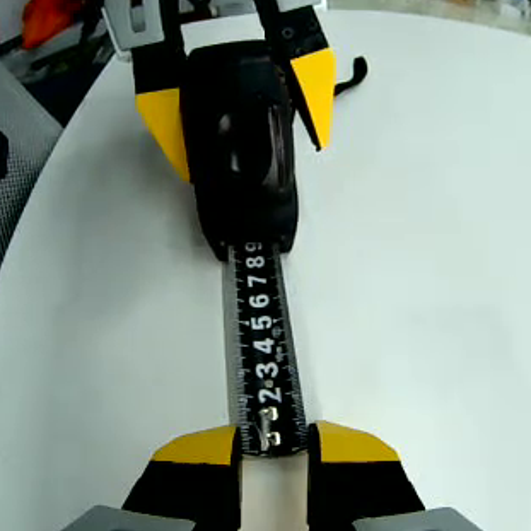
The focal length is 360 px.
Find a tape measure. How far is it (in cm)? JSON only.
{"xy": [268, 414], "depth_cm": 11.6}
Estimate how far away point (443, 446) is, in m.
0.118
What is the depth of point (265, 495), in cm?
11.2
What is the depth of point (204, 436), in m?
0.091
